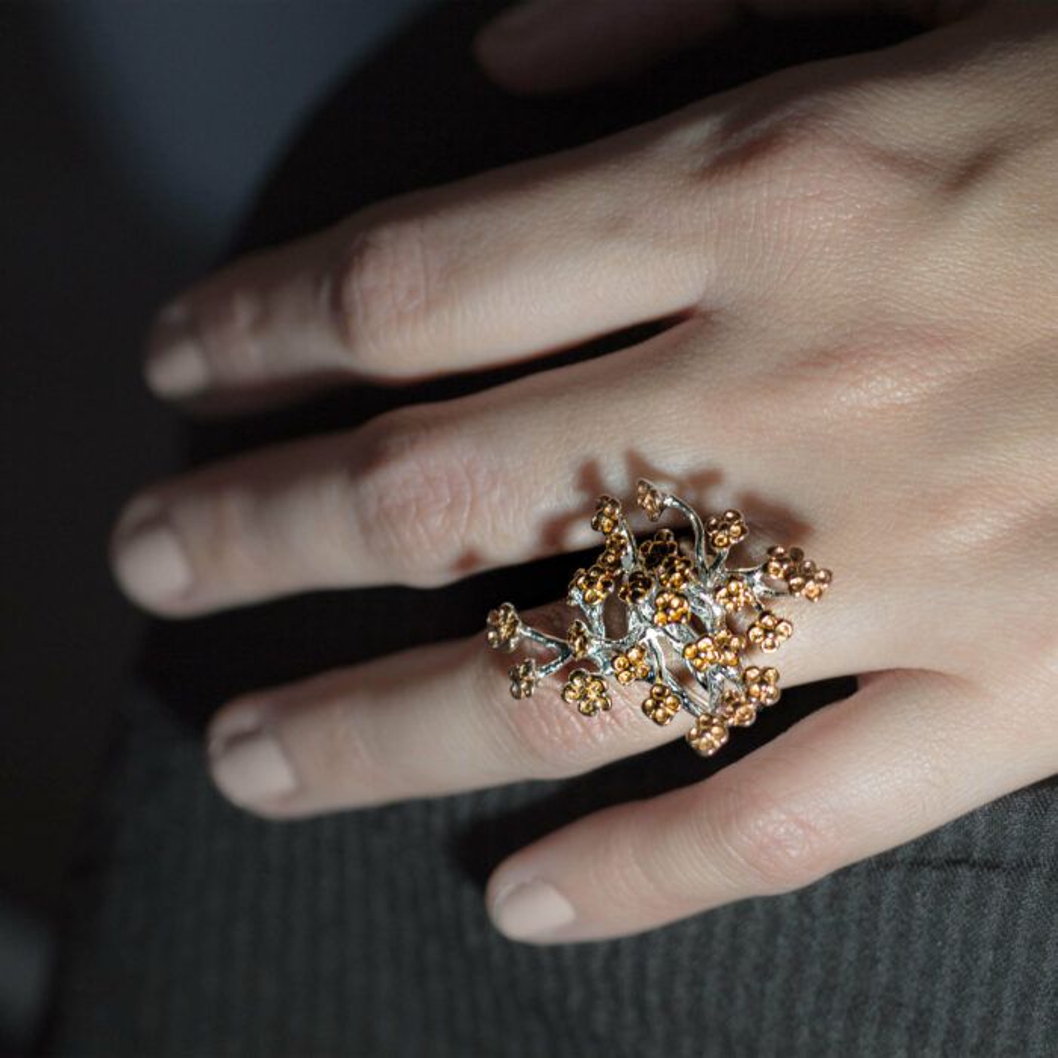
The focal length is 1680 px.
The width across the floral ring at (670, 621) works out to 3.2 cm.
The floral ring at (670, 621) appears at a camera distance of 19.8 cm.
